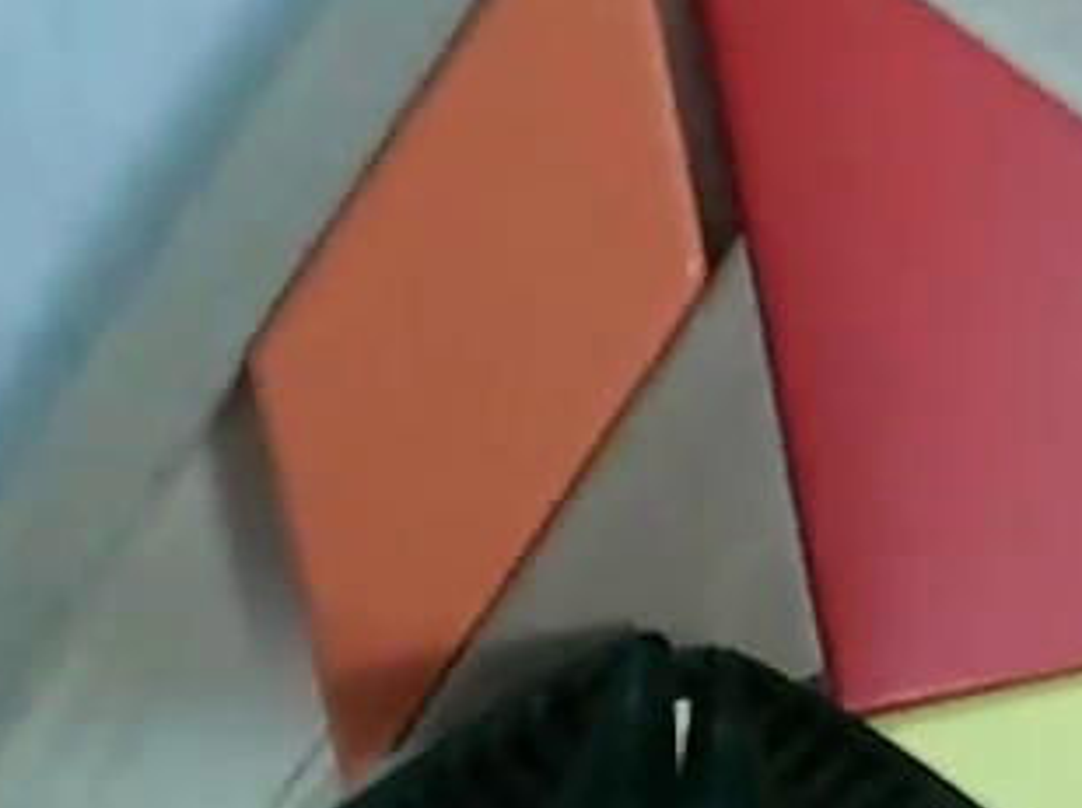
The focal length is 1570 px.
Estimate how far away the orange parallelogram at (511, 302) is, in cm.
10.9
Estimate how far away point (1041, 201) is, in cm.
11.7
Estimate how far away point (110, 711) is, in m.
0.120
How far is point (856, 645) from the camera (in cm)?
12.0
